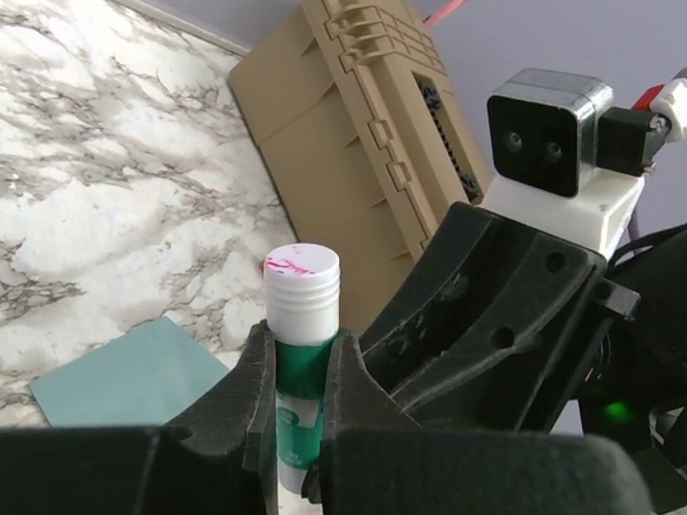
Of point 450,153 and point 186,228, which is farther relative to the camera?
point 450,153

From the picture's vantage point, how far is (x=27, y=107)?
417 millimetres

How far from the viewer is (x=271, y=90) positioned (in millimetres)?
624

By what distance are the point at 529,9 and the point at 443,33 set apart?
0.444 feet

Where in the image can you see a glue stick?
[300,348]

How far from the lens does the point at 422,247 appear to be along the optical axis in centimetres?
54.3

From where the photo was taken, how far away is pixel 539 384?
0.183 m

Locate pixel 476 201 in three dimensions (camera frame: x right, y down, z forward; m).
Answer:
(0.162, -0.068, 0.618)

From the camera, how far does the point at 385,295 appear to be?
59.1 cm

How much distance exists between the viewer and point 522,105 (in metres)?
0.195

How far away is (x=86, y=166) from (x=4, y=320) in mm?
161

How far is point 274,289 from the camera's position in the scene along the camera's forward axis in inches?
5.01

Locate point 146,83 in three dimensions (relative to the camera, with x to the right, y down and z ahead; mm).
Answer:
(-214, -189, 544)

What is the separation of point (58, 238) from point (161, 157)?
15.8 cm

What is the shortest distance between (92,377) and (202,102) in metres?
0.367

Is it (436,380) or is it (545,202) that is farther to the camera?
(545,202)

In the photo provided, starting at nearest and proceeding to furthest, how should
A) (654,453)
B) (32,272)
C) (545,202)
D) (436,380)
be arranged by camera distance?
1. (436,380)
2. (545,202)
3. (654,453)
4. (32,272)

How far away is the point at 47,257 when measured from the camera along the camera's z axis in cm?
38.2
